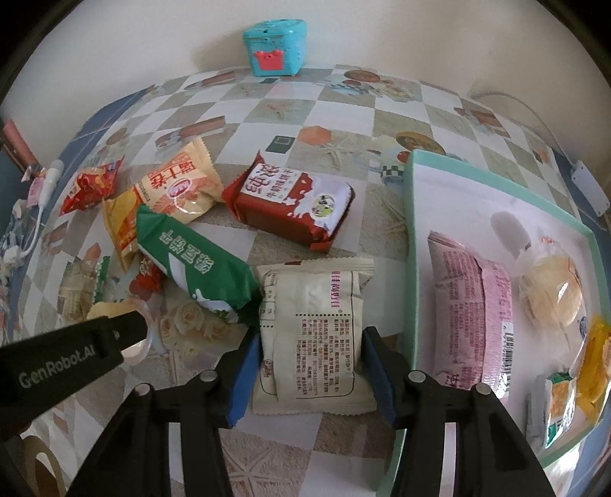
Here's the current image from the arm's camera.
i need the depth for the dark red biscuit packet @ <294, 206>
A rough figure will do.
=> about 13 centimetres
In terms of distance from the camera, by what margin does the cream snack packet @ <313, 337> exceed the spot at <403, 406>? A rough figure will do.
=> about 4 centimetres
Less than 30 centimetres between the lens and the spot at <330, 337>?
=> yes
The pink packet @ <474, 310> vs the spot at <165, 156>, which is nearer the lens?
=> the pink packet @ <474, 310>
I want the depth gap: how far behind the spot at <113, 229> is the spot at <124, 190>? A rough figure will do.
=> about 6 centimetres
